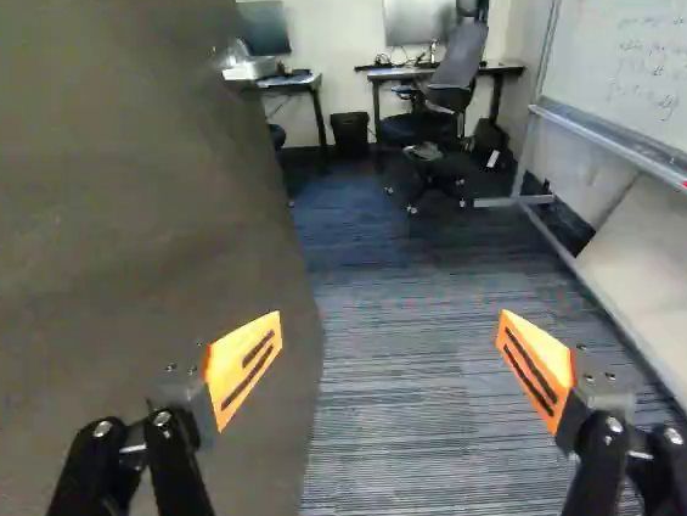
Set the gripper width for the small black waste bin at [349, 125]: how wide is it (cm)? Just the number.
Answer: 30
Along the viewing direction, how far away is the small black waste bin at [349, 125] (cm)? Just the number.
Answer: 271
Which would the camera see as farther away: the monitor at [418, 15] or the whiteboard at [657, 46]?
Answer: monitor
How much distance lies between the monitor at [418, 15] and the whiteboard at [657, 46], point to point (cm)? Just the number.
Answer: 201
